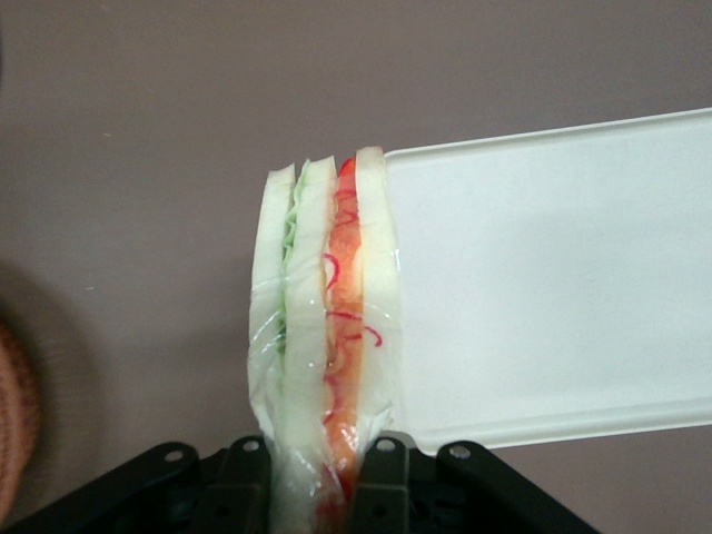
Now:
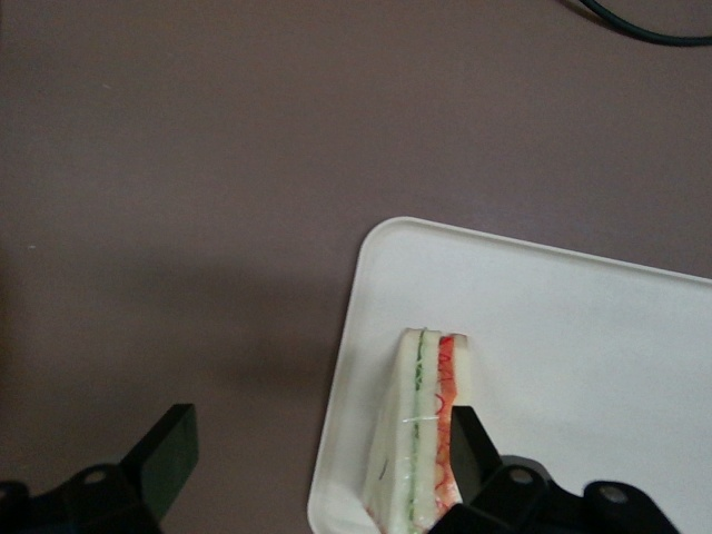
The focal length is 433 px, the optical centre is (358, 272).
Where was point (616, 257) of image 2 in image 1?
[580, 125]
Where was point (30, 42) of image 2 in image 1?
[35, 121]
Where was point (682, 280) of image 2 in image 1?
[644, 124]
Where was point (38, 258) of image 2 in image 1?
[98, 296]
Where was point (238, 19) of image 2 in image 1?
[195, 40]
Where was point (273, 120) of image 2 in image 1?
[252, 113]
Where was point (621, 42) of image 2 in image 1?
out of view
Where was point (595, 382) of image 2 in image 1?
[600, 236]
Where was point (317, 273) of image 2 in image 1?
hidden
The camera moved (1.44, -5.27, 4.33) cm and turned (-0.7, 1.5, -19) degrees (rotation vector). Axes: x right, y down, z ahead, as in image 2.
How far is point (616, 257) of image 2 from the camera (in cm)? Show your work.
Same point in image 1: (580, 125)
Lens distortion: small
With the camera's turn undone = (580, 125) rotated by (0.7, -1.5, 19) degrees = (603, 199)
Disparity in y = 199 − 257 = -58 px
Pixels from centre = 199 − 272 = -73 px
Depth = (focal length × move down − pixels from centre × move ahead) ÷ disparity = (433 × (-5.27) − (-73) × 4.33) ÷ (-58) = (-2281.91 − (-316.09)) ÷ (-58) = -1965.82 ÷ (-58) = 33.9 cm
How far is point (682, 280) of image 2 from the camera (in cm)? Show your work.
Same point in image 1: (644, 124)
Lens distortion: small
With the camera's turn undone = (644, 124) rotated by (0.7, -1.5, 19) degrees = (662, 219)
Disparity in y = 219 − 280 = -61 px
Pixels from centre = 219 − 272 = -53 px
Depth = (focal length × move down − pixels from centre × move ahead) ÷ disparity = (433 × (-5.27) − (-53) × 4.33) ÷ (-61) = (-2281.91 − (-229.49)) ÷ (-61) = -2052.42 ÷ (-61) = 33.6 cm
